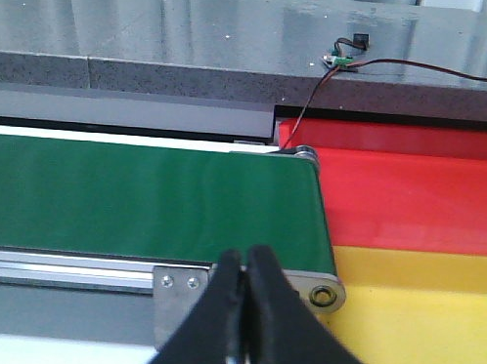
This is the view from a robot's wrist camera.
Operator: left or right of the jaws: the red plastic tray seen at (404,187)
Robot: right
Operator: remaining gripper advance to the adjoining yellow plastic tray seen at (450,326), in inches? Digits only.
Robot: 7.2
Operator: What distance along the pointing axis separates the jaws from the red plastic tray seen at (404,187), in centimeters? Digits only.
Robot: 38.3
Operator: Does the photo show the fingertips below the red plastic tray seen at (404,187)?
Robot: yes
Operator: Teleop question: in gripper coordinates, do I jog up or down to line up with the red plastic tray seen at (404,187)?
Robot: down
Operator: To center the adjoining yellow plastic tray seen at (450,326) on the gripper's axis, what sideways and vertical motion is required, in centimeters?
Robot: right: 14.4, then down: 16.5
